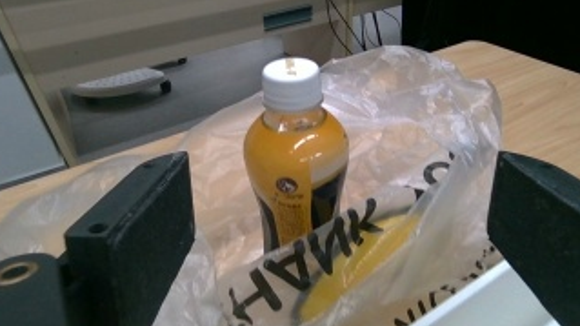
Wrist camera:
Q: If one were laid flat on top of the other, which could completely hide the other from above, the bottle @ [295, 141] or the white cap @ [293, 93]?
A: The bottle
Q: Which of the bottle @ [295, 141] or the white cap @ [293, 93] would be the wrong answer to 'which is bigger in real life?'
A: The white cap
